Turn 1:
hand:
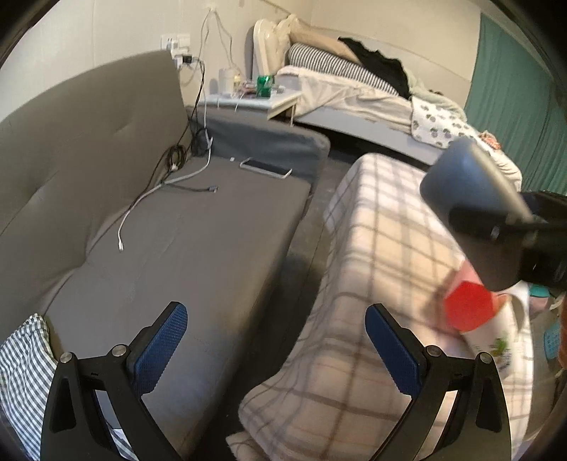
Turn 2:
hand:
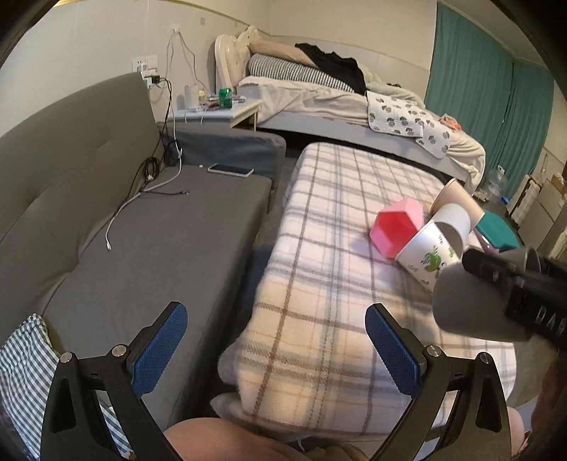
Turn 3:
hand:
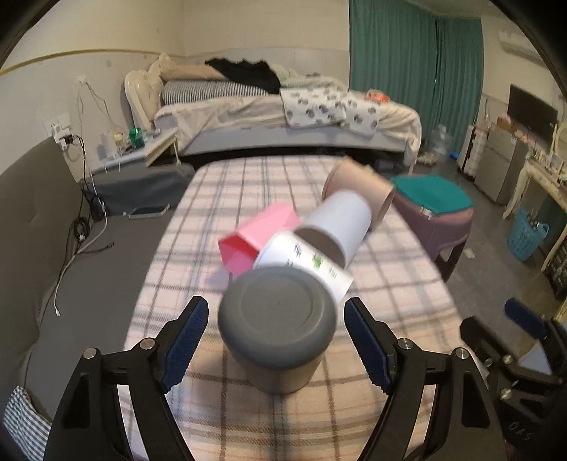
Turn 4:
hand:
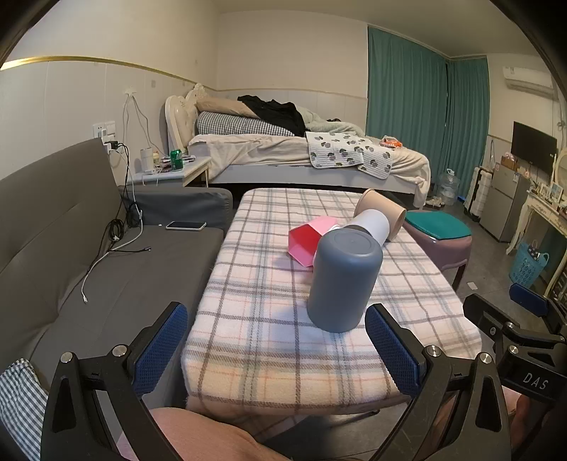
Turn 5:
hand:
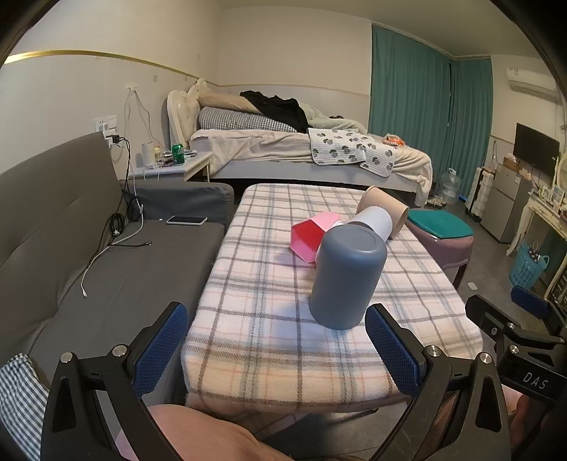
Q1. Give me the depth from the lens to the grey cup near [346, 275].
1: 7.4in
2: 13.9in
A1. 1

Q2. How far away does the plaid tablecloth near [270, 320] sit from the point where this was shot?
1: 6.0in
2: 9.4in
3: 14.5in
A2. 2

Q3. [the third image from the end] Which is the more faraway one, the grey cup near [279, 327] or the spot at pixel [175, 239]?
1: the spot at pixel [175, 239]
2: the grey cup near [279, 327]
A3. 1

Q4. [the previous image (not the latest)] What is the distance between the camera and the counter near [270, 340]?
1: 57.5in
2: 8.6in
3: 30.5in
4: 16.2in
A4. 2

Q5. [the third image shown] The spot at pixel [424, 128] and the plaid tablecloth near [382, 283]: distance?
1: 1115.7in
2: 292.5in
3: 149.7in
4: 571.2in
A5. 3

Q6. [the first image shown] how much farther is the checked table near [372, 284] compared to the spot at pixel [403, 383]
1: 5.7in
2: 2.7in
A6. 1

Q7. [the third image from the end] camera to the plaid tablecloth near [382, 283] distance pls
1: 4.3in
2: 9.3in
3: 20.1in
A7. 2

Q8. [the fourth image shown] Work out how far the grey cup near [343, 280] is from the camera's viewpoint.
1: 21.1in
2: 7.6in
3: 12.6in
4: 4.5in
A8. 2

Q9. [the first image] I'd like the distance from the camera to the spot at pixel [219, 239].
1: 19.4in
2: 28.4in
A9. 1

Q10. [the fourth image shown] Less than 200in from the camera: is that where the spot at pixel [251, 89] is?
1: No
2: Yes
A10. 2

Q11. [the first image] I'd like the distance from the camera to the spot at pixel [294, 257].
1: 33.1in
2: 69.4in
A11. 1

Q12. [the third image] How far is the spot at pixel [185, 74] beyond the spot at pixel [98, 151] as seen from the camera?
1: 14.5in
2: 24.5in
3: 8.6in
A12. 1

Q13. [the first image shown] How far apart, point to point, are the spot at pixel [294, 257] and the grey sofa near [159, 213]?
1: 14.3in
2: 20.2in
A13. 2

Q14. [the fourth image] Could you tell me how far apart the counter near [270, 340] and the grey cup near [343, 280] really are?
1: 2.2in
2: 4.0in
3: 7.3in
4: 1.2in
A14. 2

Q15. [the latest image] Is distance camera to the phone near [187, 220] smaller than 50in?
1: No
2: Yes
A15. 2

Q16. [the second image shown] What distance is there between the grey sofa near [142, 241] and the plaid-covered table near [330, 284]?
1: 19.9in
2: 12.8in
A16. 1

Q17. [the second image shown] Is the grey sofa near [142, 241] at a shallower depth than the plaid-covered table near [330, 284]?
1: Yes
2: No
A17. 2

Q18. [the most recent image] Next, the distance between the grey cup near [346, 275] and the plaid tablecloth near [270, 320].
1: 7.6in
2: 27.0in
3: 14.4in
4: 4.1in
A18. 4

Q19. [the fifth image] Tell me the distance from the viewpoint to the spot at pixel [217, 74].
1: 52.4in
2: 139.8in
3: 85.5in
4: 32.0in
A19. 3

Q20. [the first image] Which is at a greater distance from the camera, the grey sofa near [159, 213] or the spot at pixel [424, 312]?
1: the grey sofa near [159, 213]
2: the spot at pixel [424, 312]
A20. 1

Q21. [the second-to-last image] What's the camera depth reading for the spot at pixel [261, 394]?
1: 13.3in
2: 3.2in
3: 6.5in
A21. 3

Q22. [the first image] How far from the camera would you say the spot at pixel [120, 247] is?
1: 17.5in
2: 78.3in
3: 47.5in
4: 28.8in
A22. 1

